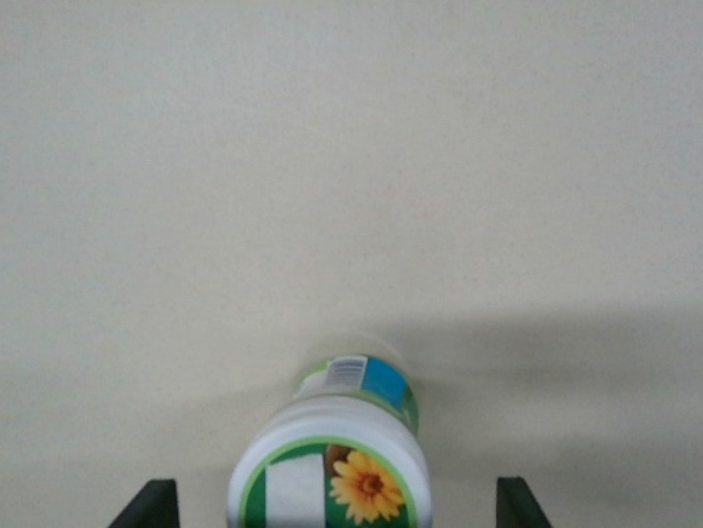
Between the spot at pixel column 47, row 490 and the spot at pixel column 314, row 268, what's the distance, in cm?
=> 15.1
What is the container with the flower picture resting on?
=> A plain, pale surface
depth from camera for the spot seen at column 334, row 524
Answer in cm.
=> 14.1
the depth at the spot at pixel column 47, row 490, in cm?
=> 23.4
From where this photo was taken, how far away is the spot seen at column 340, row 166, in cm?
=> 21.6
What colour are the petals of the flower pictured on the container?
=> The petals are yellow-orange.
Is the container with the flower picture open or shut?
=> The container is shut.
